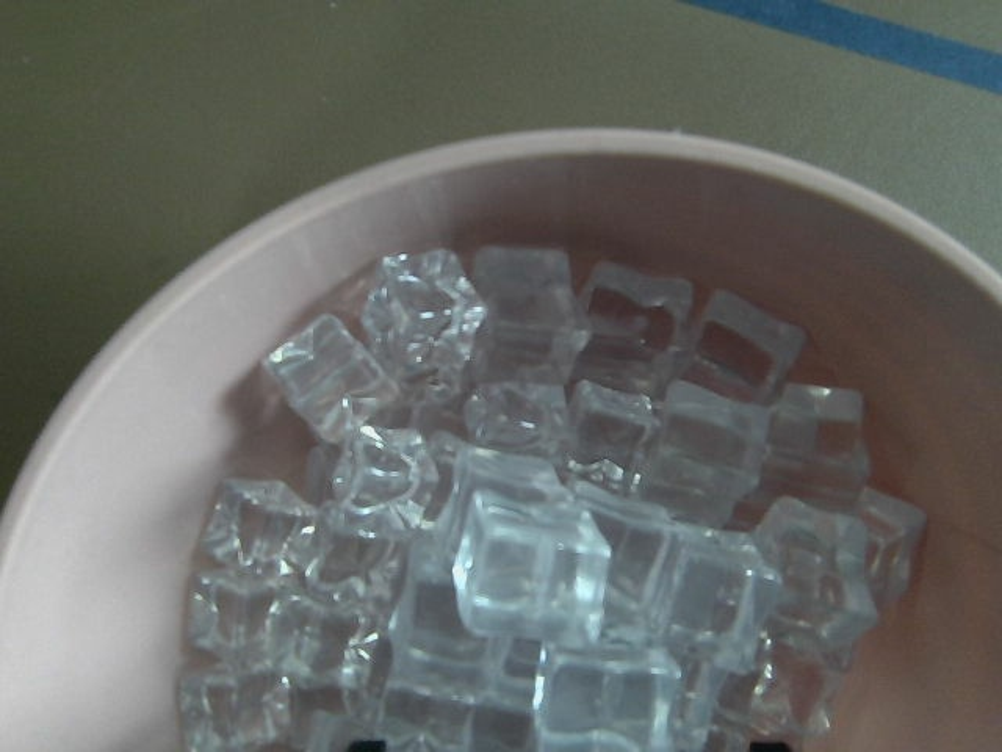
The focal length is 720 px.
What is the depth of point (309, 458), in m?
0.164
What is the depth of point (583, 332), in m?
0.157
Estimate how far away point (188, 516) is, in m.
0.160
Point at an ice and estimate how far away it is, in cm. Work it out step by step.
Location: (329, 376)
Edge pixels: (295, 335), (364, 421)
Size in the image = sqrt((364 - 295)^2 + (421 - 335)^2) = 110 px
Real size: about 2.3 cm
Distance from the camera = focal length * real size / size in the image = 720 * 2.3 / 110 = 15.1 cm
